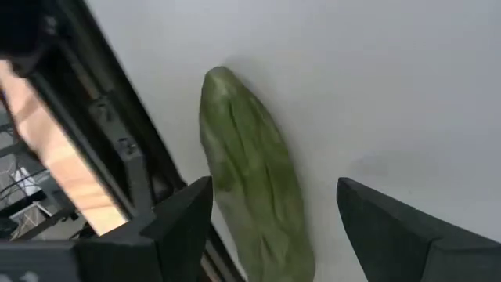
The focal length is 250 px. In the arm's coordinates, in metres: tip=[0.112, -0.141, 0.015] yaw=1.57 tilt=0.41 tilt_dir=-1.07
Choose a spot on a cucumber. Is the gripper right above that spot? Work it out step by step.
Cucumber: at (250, 180)
Spot straight below the gripper: (282, 173)
Error right in the picture ≈ -0.013 m
Error up in the picture ≈ -0.003 m
Picture right, in the arm's axes = (cos(yaw), sin(yaw)) = (cos(1.57), sin(1.57)) = (0.001, 1.000)
Picture up, in the arm's axes = (-sin(yaw), cos(yaw)) = (-1.000, 0.001)
Move = error right · picture right + error up · picture up = -0.013 · (0.001, 1.000) + (-0.003) · (-1.000, 0.001) = (0.003, -0.013) m
New position = tip + move = (0.112, -0.141) + (0.003, -0.013) = (0.115, -0.154) m
Length of the move = √(0.003² + (-0.013)²) = 0.013 m
Lined up (within 0.02 m)? 0.013 < 0.02, so yes
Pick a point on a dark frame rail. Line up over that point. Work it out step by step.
Dark frame rail: at (117, 141)
Spot straight below the gripper: (282, 173)
Error right in the picture ≈ -0.103 m
Error up in the picture ≈ -0.005 m (measured parallel to the ground, though from here the point appears above the landing spot)
Picture right, in the arm's axes = (cos(yaw), sin(yaw)) = (cos(1.57), sin(1.57)) = (0.001, 1.000)
Picture up, in the arm's axes = (-sin(yaw), cos(yaw)) = (-1.000, 0.001)
Move = error right · picture right + error up · picture up = -0.103 · (0.001, 1.000) + (-0.005) · (-1.000, 0.001) = (0.005, -0.103) m
New position = tip + move = (0.112, -0.141) + (0.005, -0.103) = (0.117, -0.244) m
Length of the move = √(0.005² + (-0.103)²) = 0.103 m
Lined up already (within 0.02 m)? 0.103 ≥ 0.02, so no
